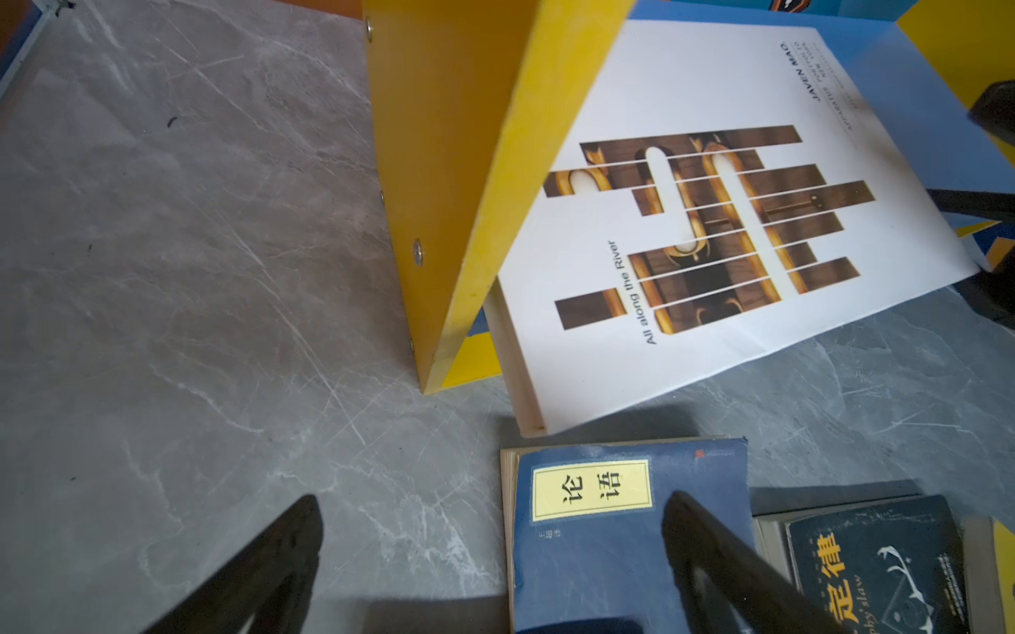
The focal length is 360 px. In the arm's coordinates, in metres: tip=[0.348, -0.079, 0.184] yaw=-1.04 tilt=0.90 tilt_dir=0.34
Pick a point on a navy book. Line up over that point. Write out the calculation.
Navy book: at (590, 575)
Going straight down, the gripper lands at: (433, 492)
Offset right in the picture ~ 0.104 m
Offset up in the picture ~ -0.048 m
Picture right, in the arm's axes = (cos(yaw), sin(yaw)) = (cos(-1.04), sin(-1.04)) = (0.506, -0.862)
Picture up, in the arm's axes = (-sin(yaw), cos(yaw)) = (0.862, 0.506)
Move = offset right * picture right + offset up * picture up = 0.104 * (0.506, -0.862) + (-0.048) * (0.862, 0.506) = (0.011, -0.114) m
New position = tip + move = (0.348, -0.079) + (0.011, -0.114) = (0.359, -0.193) m
Length of the move = sqrt(0.011**2 + (-0.114)**2) = 0.115 m
Lined up before the move (within 0.02 m)? 0.115 >= 0.02, so no
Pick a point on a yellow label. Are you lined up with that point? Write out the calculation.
Yellow label: at (587, 487)
Going straight down, the gripper lands at: (433, 492)
Offset right in the picture ~ 0.105 m
Offset up in the picture ~ 0.002 m
Picture right, in the arm's axes = (cos(yaw), sin(yaw)) = (cos(-1.04), sin(-1.04)) = (0.506, -0.862)
Picture up, in the arm's axes = (-sin(yaw), cos(yaw)) = (0.862, 0.506)
Move = offset right * picture right + offset up * picture up = 0.105 * (0.506, -0.862) + 0.002 * (0.862, 0.506) = (0.055, -0.089) m
New position = tip + move = (0.348, -0.079) + (0.055, -0.089) = (0.403, -0.168) m
Length of the move = sqrt(0.055**2 + (-0.089)**2) = 0.105 m
Lined up (within 0.02 m)? 0.105 >= 0.02, so no
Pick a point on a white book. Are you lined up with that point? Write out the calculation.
White book: at (735, 218)
Going straight down, the gripper lands at: (433, 492)
Offset right in the picture ~ 0.117 m
Offset up in the picture ~ 0.110 m
Picture right, in the arm's axes = (cos(yaw), sin(yaw)) = (cos(-1.04), sin(-1.04)) = (0.506, -0.862)
Picture up, in the arm's axes = (-sin(yaw), cos(yaw)) = (0.862, 0.506)
Move = offset right * picture right + offset up * picture up = 0.117 * (0.506, -0.862) + 0.110 * (0.862, 0.506) = (0.154, -0.045) m
New position = tip + move = (0.348, -0.079) + (0.154, -0.045) = (0.502, -0.124) m
Length of the move = sqrt(0.154**2 + (-0.045)**2) = 0.160 m
Lined up (within 0.02 m)? 0.160 >= 0.02, so no
